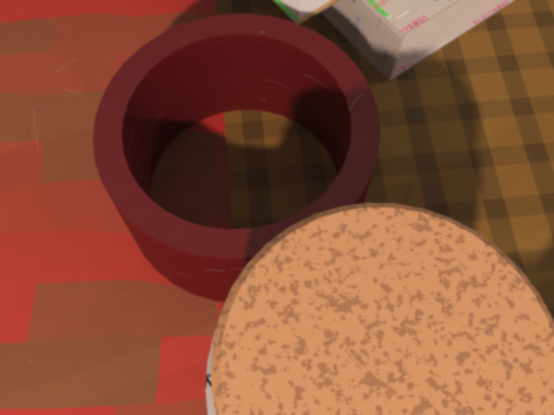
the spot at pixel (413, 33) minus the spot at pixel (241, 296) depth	5.2 in
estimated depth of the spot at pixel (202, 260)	7.5 in
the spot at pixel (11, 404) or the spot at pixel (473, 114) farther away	The spot at pixel (473, 114)
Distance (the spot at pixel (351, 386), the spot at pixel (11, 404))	6.0 in
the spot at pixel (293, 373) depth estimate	4.5 in
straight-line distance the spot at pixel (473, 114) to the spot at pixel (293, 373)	7.2 in
